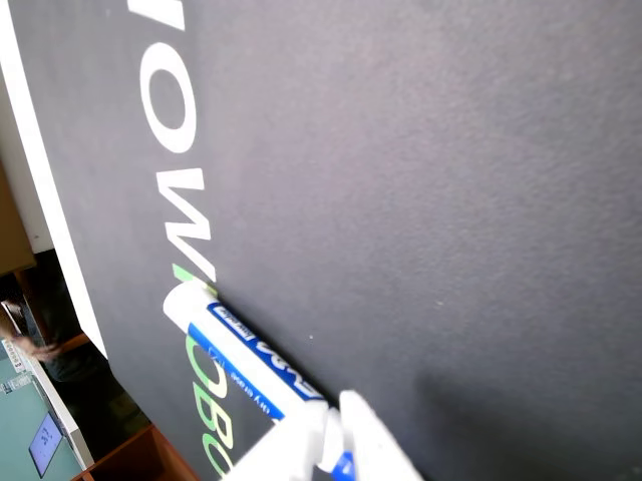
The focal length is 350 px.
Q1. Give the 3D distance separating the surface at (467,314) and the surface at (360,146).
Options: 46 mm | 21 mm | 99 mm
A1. 46 mm

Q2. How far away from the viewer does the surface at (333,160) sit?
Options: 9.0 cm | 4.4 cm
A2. 9.0 cm

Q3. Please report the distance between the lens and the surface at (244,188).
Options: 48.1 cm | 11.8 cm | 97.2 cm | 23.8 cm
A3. 11.8 cm

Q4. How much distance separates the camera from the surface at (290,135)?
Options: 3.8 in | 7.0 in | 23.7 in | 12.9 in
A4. 3.8 in

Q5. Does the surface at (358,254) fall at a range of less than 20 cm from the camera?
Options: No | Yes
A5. Yes

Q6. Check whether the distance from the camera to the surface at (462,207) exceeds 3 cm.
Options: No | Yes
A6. Yes

